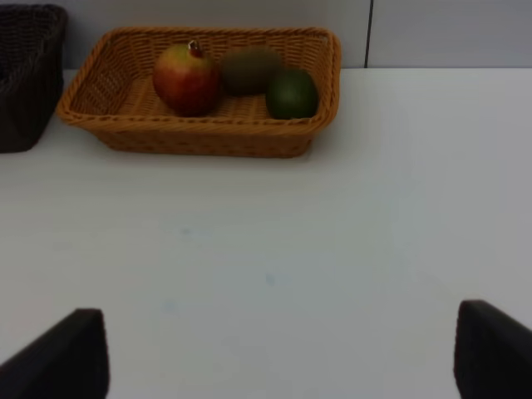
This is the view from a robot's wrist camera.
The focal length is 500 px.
From one end to the other, the orange-tan basket is roughly 29.7 cm.
